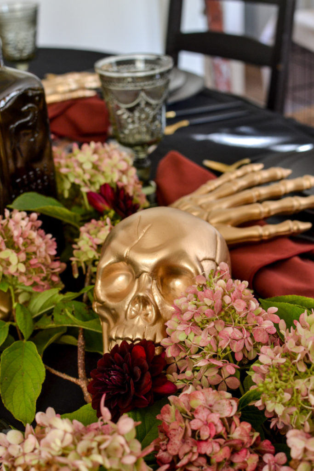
The direct distance between the folded cloth napkin near column 80, row 119 and the gold skull near column 151, row 270 works out to 55.2 centimetres.
Taking depth into account, the burgundy flower near column 129, row 378 and the mercury glass goblet near column 137, row 102 are 43.9 centimetres apart.
The distance of the spot at column 71, row 393 from the hydrangea flower cluster near column 215, row 331 is about 18.9 centimetres.
The depth of the mercury glass goblet near column 137, row 102 minus the depth of the burgundy flower near column 129, row 378 comes out to 34.0 centimetres.
The estimated depth of the gold skull near column 151, row 270 from the camera is 66.7 centimetres.
The hydrangea flower cluster near column 215, row 331 has a depth from the camera of 59.1 centimetres.
In this image, the depth of the folded cloth napkin near column 80, row 119 is roughly 116.6 centimetres.
The depth of the spot at column 71, row 393 is 71.3 centimetres.
